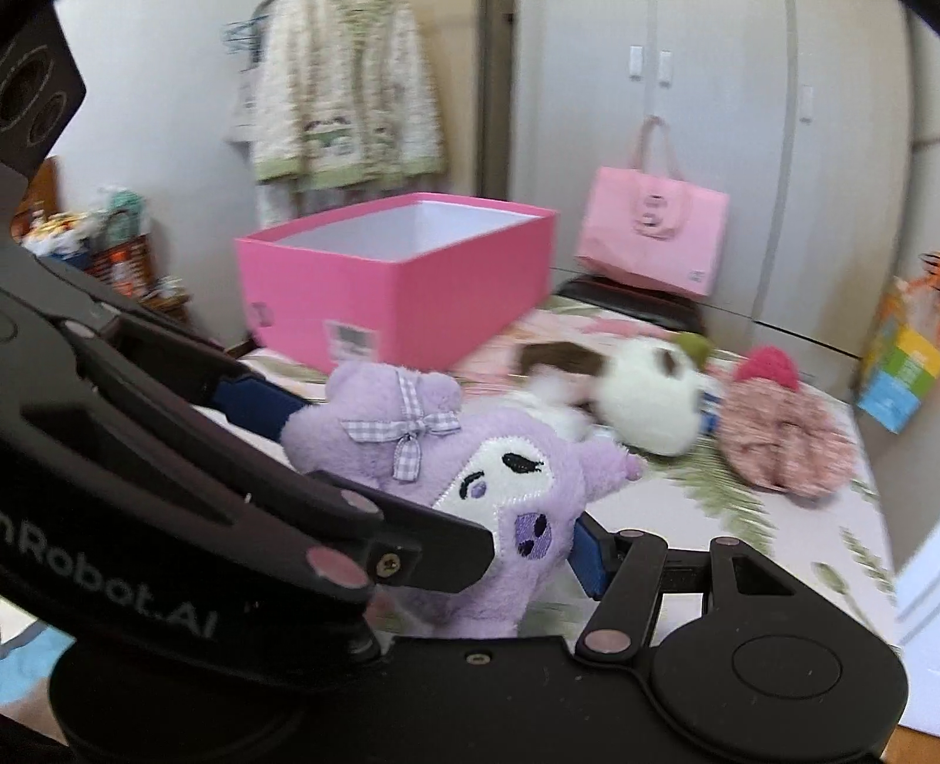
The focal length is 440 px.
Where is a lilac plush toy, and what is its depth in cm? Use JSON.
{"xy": [389, 431], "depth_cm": 11.5}
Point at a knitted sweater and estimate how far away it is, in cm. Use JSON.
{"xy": [347, 101], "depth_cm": 85.2}
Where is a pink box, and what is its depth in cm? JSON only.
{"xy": [412, 280], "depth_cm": 27.6}
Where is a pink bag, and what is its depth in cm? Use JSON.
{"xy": [651, 231], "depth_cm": 85.1}
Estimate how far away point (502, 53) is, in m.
0.966
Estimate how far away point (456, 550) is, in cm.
9.6
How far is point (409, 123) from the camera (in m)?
1.016
